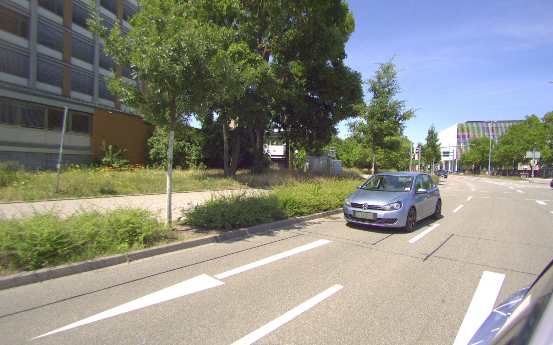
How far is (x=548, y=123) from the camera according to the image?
79127 mm

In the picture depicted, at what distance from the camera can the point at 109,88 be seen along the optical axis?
5884 millimetres

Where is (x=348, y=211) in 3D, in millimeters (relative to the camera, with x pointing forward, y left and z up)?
(7537, -1998, -1067)

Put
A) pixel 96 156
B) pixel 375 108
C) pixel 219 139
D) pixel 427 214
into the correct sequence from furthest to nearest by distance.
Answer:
1. pixel 219 139
2. pixel 96 156
3. pixel 375 108
4. pixel 427 214

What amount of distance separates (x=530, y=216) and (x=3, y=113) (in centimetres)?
2459

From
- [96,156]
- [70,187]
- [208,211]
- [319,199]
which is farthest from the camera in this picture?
[96,156]

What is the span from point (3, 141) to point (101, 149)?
5.29 meters

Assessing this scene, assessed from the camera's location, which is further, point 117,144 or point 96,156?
point 117,144

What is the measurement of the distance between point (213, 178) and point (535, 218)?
14.6m

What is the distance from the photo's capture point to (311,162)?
32031mm

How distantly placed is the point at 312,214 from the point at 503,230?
4869mm

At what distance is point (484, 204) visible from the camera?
12.6 meters

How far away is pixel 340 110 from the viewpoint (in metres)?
20.8

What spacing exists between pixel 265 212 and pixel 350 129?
8.67 meters

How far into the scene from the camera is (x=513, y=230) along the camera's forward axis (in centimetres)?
723

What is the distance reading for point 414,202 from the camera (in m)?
7.15

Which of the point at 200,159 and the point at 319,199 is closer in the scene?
the point at 319,199

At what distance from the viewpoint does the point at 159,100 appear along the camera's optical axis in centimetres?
582

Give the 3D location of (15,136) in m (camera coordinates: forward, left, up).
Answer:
(16.39, 14.74, 1.83)

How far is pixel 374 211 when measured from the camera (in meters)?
7.03

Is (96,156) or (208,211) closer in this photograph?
(208,211)

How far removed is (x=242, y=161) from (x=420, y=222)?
24015 millimetres

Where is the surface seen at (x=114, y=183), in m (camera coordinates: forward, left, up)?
(12.34, 6.83, -0.58)
